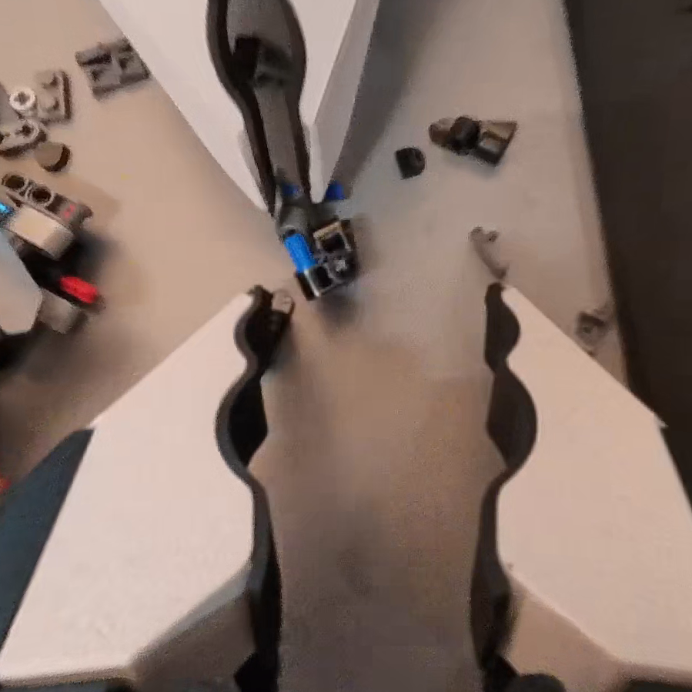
camera range to the small black-and-blue lego sub-assembly at column 319, row 250 (centimeters)	15
Distance (pixel column 96, row 162, pixel column 677, row 226) (centimeters)	16
pixel column 616, row 625 distance to camera (centimeters)	6
pixel column 96, row 162 camera distance (centimeters)	18
line length the small black-and-blue lego sub-assembly at column 319, row 250 to pixel column 180, row 257 (centimeters)	5
depth to pixel column 141, row 514 (centimeters)	8
3D distance between pixel column 595, row 328 and pixel column 141, row 514 (centimeters)	12
